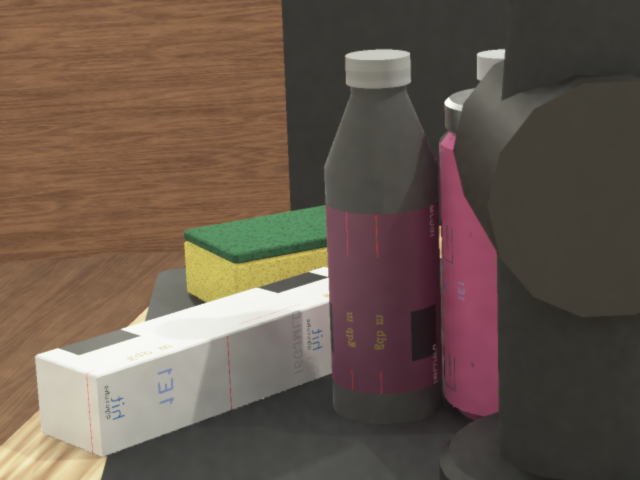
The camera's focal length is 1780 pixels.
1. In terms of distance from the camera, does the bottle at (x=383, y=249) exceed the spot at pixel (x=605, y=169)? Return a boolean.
True
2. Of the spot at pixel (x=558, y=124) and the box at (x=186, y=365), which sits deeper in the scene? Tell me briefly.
The box at (x=186, y=365) is further away.
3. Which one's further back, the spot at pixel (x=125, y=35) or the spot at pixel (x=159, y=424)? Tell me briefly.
The spot at pixel (x=125, y=35) is more distant.
